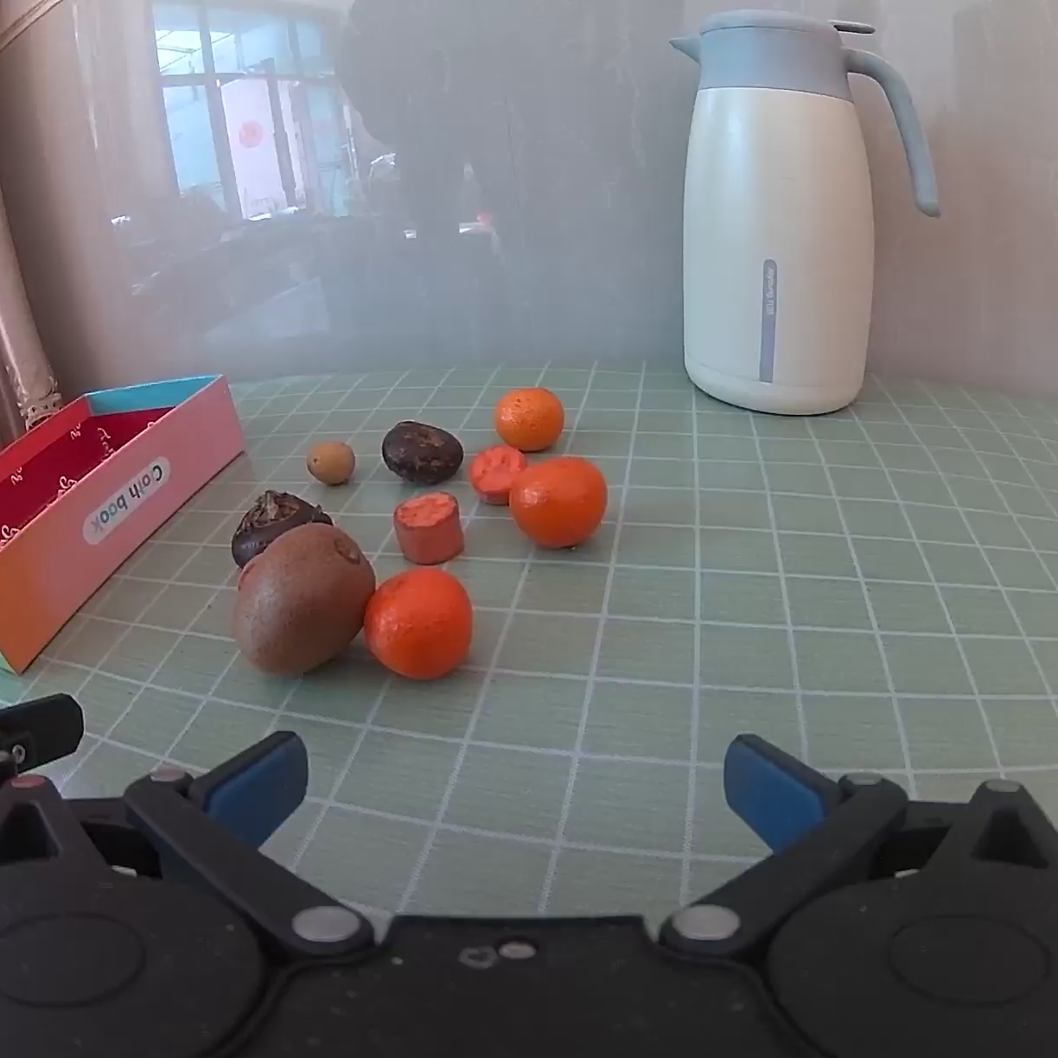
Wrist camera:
I need to know whether the orange near (420, 618) is narrow enough for fingers that open to 80 millimetres. Is it? Return a boolean.
Answer:
true
To get the dark wrinkled fruit near (420, 454) over to the brown fruit near (300, 598), would it have to move closer to the camera or farther from the camera?
Answer:
closer
In camera terms, the target is the brown fruit near (300, 598): what left/right, up/down and forward/back move should the box near (7, 556) make to get there? (Unit: mm)
Answer:
right by 176 millimetres, then down by 19 millimetres, then back by 24 millimetres
Getting the box near (7, 556) to the orange near (420, 618) means moving it which way on screen, right or left?
Answer:
right
